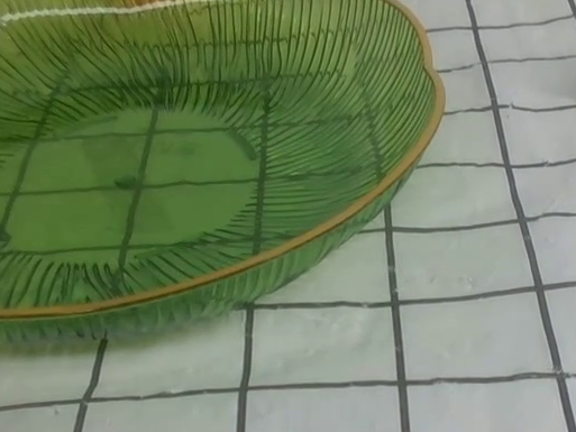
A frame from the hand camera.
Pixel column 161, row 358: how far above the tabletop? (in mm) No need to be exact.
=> 0 millimeters
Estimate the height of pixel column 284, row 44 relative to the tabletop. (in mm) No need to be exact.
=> 16 millimeters
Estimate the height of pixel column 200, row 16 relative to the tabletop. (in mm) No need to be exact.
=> 24 millimeters
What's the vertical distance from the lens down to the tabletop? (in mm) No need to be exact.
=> 213 millimeters
